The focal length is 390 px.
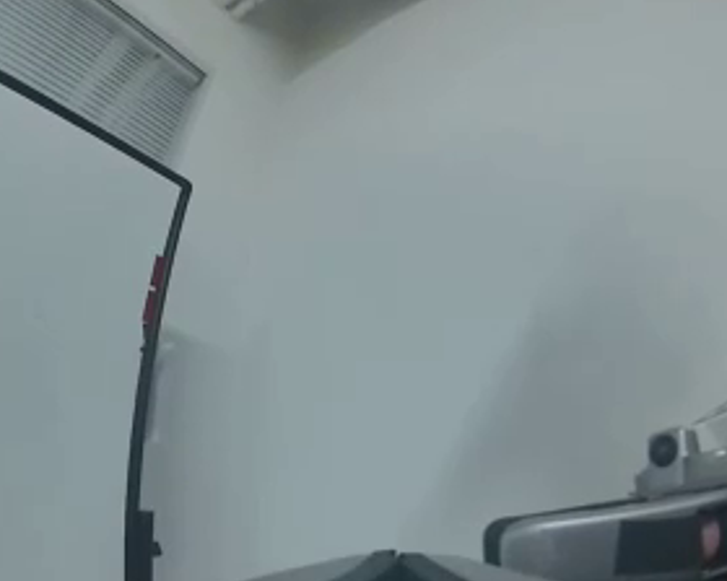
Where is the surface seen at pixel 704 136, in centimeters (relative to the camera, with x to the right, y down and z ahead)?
(62.0, -31.7, 57.2)

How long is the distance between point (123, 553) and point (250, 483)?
0.408 metres

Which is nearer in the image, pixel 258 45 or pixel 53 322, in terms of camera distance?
pixel 53 322

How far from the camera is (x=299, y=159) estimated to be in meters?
1.230

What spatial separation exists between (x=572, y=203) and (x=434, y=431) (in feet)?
1.614

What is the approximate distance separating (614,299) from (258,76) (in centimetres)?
146.2

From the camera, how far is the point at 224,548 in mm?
805

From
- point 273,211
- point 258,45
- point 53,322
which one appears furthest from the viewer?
point 258,45

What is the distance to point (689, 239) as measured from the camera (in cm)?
52.8

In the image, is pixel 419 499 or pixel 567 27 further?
pixel 567 27

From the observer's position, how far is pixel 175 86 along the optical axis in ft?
3.865

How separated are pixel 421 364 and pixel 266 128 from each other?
3.715ft

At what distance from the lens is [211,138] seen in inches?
47.60

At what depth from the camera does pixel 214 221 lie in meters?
1.130

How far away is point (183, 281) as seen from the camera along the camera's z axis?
3.294 feet

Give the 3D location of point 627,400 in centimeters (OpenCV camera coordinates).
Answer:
(39.2, 15.4, 49.1)

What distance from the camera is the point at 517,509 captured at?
1.673ft

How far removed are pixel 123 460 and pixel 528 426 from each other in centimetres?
62.6

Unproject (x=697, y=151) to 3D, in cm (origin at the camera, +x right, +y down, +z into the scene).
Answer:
(59.5, -28.1, 57.1)

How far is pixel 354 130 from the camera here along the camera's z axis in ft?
3.718

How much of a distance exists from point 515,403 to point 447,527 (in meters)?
0.238

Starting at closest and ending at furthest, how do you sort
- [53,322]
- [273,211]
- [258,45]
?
[53,322] → [273,211] → [258,45]

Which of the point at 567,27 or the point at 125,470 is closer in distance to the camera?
the point at 125,470
